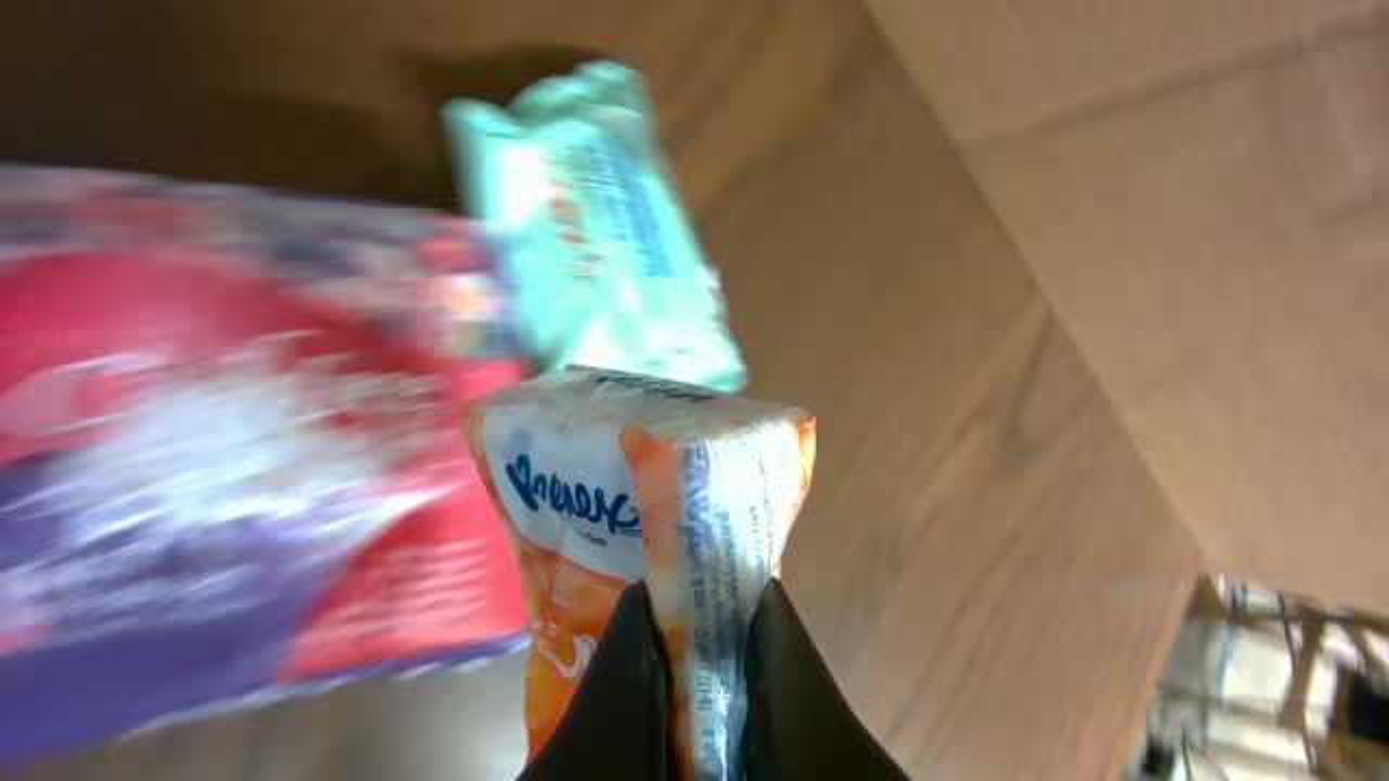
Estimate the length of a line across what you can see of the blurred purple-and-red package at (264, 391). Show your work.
Physical size ≈ 12.2 cm
Edges: (264, 191), (264, 699)
Apparent size = 699 - 191 = 508 px
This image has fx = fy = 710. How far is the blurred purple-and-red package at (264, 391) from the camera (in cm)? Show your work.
Depth = focal length · physical size / apparent size = 710 · 12.2 / 508 = 17.1 cm
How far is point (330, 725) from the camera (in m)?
0.220
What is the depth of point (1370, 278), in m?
0.316
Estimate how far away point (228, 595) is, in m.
0.160
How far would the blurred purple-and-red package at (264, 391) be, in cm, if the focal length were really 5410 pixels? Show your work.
Depth = focal length · physical size / apparent size = 5410 · 12.2 / 508 = 129.9 cm
